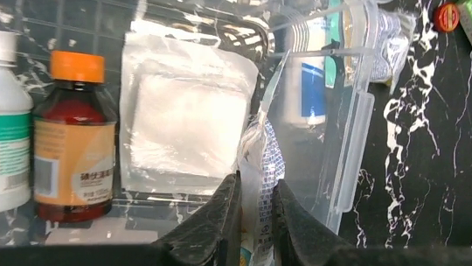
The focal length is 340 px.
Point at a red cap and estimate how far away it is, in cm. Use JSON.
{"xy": [446, 16], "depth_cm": 31.6}
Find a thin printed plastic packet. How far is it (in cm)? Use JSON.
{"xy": [267, 159], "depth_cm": 13.3}
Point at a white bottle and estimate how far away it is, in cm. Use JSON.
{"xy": [4, 136], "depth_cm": 18.2}
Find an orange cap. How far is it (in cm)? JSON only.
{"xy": [77, 67], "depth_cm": 19.3}
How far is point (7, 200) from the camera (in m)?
0.190
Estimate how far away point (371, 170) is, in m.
0.328
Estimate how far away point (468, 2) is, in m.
0.310
